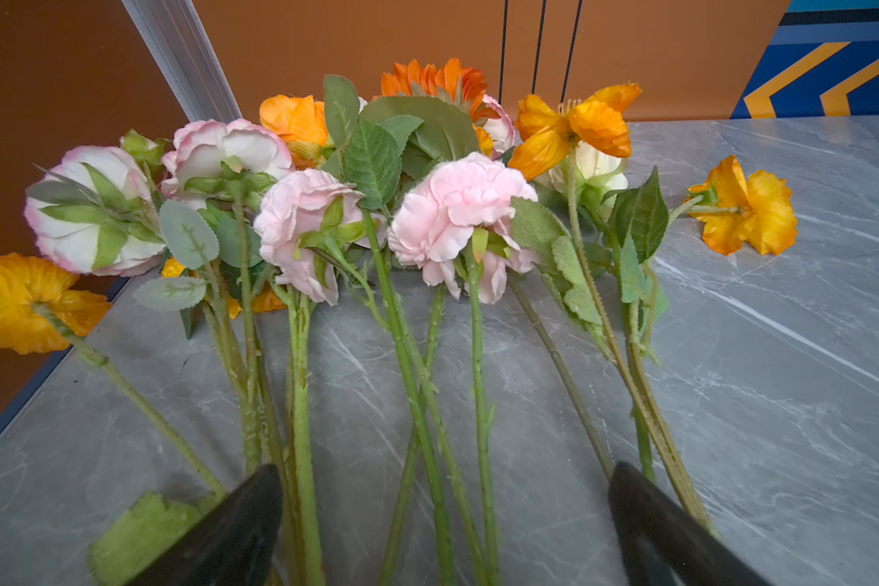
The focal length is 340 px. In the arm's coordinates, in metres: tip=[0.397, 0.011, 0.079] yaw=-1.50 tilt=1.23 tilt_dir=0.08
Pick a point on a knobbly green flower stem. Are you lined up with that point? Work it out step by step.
Knobbly green flower stem: pixel (443, 537)
Going straight down, the gripper lands at: (448, 529)
Gap right in the picture ~ -0.001 m
Gap up in the picture ~ -0.003 m
Picture right, in the arm's axes = (cos(yaw), sin(yaw)) = (cos(-1.50), sin(-1.50)) = (0.071, -0.997)
Picture up, in the arm's axes = (-sin(yaw), cos(yaw)) = (0.997, 0.071)
Move = gap right * picture right + gap up * picture up = -0.001 * (0.071, -0.997) + (-0.003) * (0.997, 0.071) = (-0.003, 0.001) m
Goal = tip + move = (0.397, 0.011) + (-0.003, 0.001) = (0.394, 0.012) m
Length of the move = sqrt((-0.003)**2 + 0.001**2) = 0.003 m
Lined up (within 0.02 m)? 0.003 < 0.02, so yes
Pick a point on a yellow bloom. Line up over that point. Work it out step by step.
Yellow bloom: pixel (765, 225)
Going straight down, the gripper lands at: (448, 529)
Gap right in the picture ~ 0.215 m
Gap up in the picture ~ 0.153 m
Picture right, in the arm's axes = (cos(yaw), sin(yaw)) = (cos(-1.50), sin(-1.50)) = (0.071, -0.997)
Picture up, in the arm's axes = (-sin(yaw), cos(yaw)) = (0.997, 0.071)
Move = gap right * picture right + gap up * picture up = 0.215 * (0.071, -0.997) + 0.153 * (0.997, 0.071) = (0.168, -0.203) m
Goal = tip + move = (0.397, 0.011) + (0.168, -0.203) = (0.565, -0.192) m
Length of the move = sqrt(0.168**2 + (-0.203)**2) = 0.264 m
Lined up to begin with (within 0.02 m)? 0.264 >= 0.02, so no
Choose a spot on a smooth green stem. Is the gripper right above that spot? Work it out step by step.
Smooth green stem: pixel (473, 267)
Going straight down, the gripper lands at: (448, 529)
Gap right in the picture ~ 0.016 m
Gap up in the picture ~ 0.097 m
Picture right, in the arm's axes = (cos(yaw), sin(yaw)) = (cos(-1.50), sin(-1.50)) = (0.071, -0.997)
Picture up, in the arm's axes = (-sin(yaw), cos(yaw)) = (0.997, 0.071)
Move = gap right * picture right + gap up * picture up = 0.016 * (0.071, -0.997) + 0.097 * (0.997, 0.071) = (0.098, -0.009) m
Goal = tip + move = (0.397, 0.011) + (0.098, -0.009) = (0.495, 0.002) m
Length of the move = sqrt(0.098**2 + (-0.009)**2) = 0.098 m
Lined up (within 0.02 m)? 0.098 >= 0.02, so no
